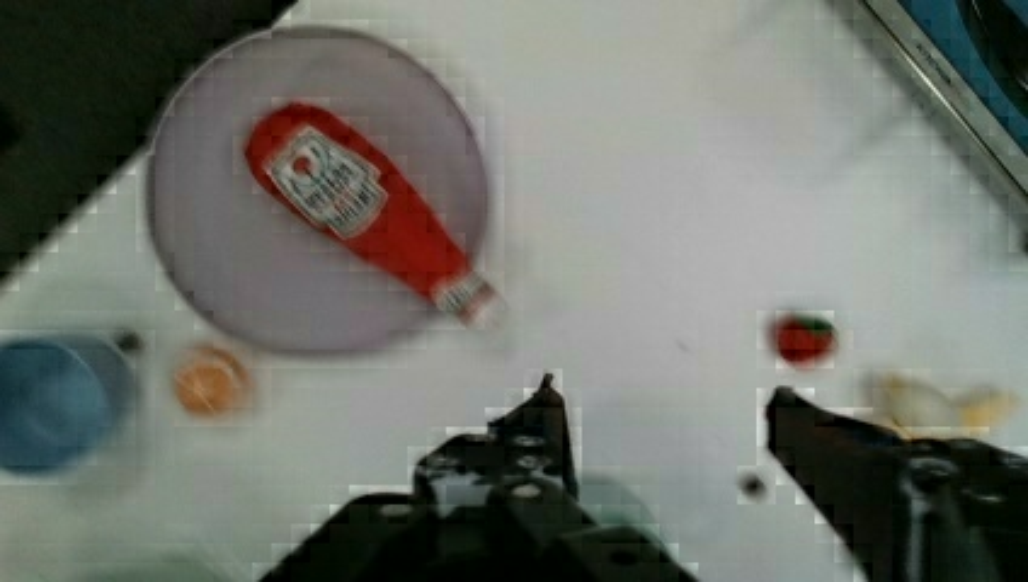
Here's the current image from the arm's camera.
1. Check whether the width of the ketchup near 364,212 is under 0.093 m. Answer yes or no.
yes
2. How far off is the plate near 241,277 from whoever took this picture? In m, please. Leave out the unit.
0.567
